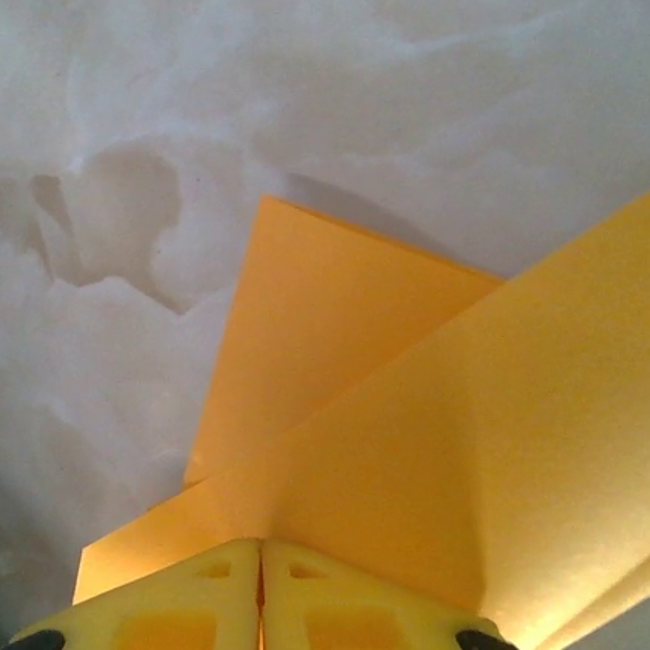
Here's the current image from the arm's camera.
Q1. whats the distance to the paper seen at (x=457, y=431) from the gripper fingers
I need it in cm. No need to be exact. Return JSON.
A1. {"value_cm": 4}

